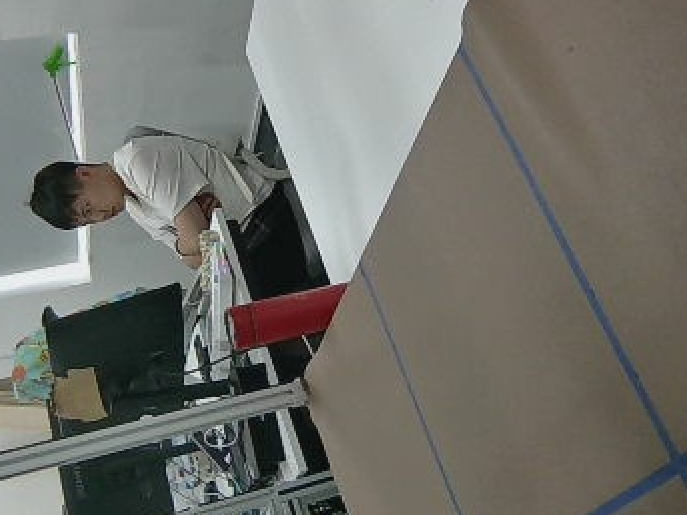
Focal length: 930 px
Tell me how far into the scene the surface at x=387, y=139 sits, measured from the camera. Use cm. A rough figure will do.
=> 126 cm
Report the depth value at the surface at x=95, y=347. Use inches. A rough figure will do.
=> 85 in
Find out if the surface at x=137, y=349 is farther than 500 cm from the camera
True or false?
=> false
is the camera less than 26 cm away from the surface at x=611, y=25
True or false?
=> false
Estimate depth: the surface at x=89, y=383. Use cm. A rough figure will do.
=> 220 cm
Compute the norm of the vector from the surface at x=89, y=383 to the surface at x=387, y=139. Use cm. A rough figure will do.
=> 124 cm
